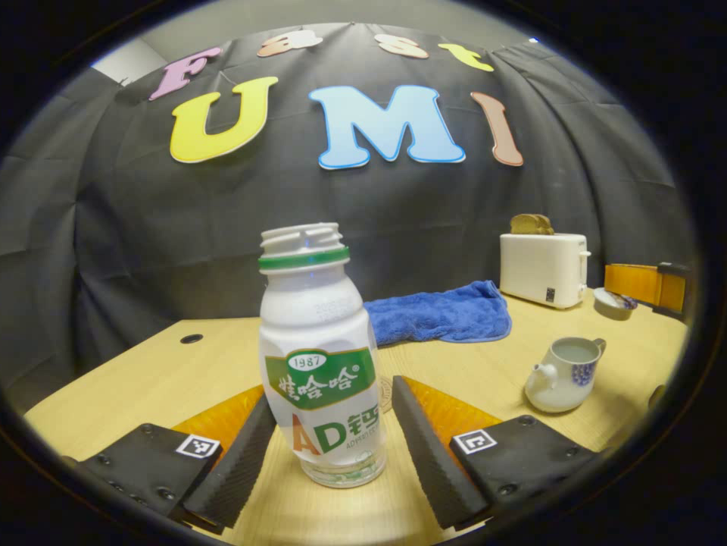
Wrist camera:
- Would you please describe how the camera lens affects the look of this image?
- The image has a wide fisheye distortion with dark, rounded edges.
- closer one? pixel <335, 197> / the wooden table located at <147, 380>
- The wooden table located at <147, 380>.
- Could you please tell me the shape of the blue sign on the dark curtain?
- The letter M
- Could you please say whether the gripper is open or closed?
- It is open
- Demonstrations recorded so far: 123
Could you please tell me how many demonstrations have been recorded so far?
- 123 demonstrations
